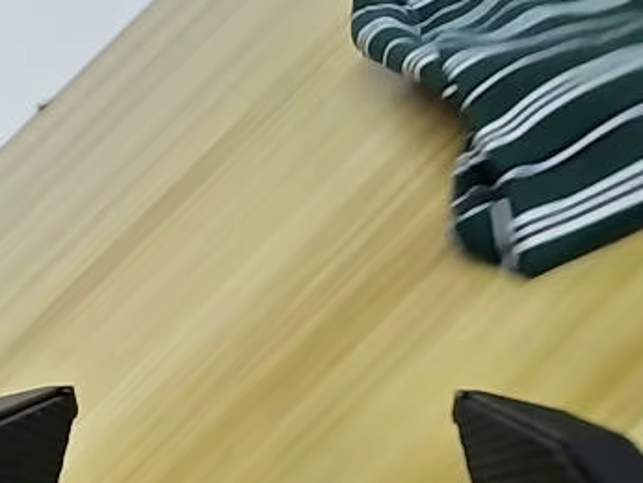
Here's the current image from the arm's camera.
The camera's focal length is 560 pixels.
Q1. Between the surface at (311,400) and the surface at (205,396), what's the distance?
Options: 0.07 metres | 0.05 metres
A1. 0.05 metres

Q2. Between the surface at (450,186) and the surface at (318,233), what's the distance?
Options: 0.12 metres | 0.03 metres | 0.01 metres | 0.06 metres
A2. 0.06 metres

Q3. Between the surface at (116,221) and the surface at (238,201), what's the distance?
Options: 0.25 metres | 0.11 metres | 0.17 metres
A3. 0.11 metres

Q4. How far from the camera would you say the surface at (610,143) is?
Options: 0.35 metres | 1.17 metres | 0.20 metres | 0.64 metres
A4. 0.20 metres

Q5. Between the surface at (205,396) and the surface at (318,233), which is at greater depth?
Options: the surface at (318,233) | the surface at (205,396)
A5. the surface at (318,233)

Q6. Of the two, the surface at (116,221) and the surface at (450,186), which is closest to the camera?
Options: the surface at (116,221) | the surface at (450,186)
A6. the surface at (450,186)

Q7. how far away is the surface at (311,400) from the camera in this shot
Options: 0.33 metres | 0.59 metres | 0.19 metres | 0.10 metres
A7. 0.19 metres

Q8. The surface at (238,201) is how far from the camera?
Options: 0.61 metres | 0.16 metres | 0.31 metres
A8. 0.31 metres

